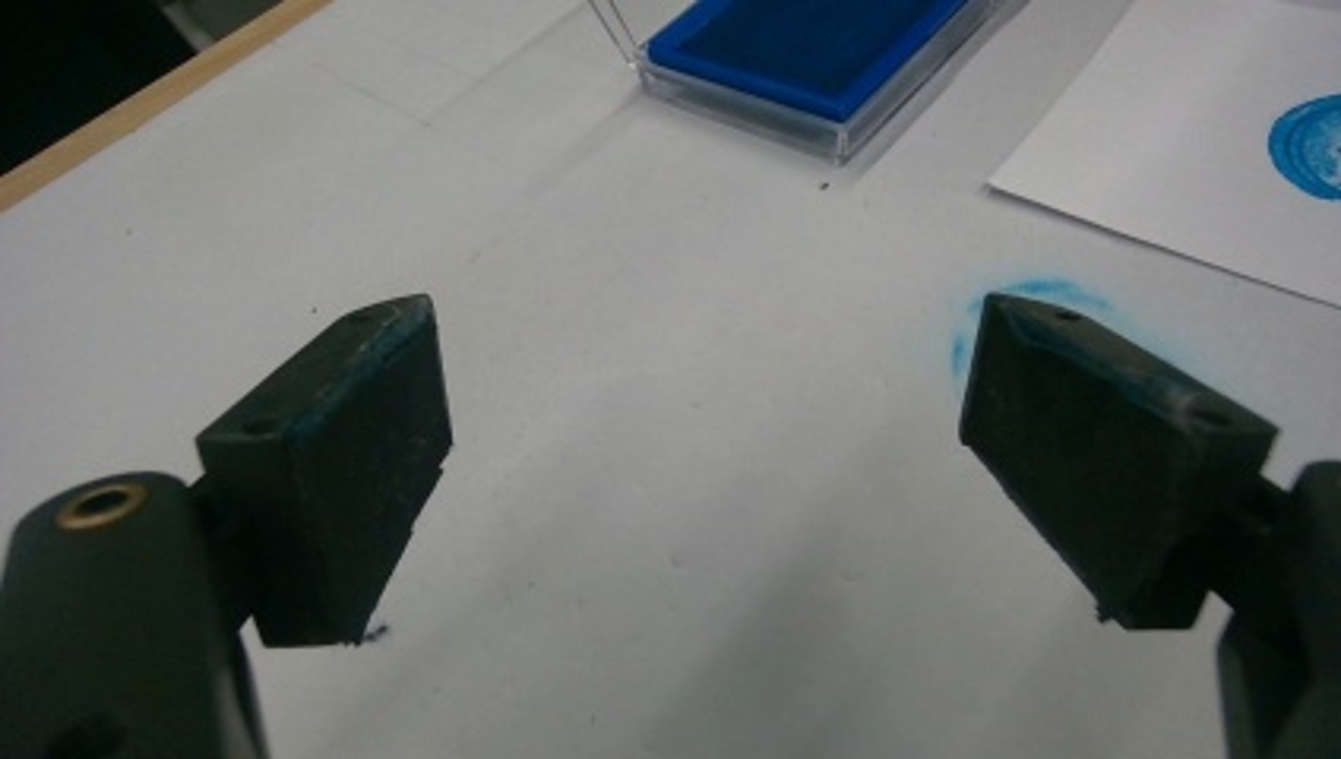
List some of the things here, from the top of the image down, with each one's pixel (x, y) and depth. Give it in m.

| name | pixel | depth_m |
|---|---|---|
| blue ink pad | [823, 58] | 0.216 |
| white paper sheet | [1209, 131] | 0.183 |

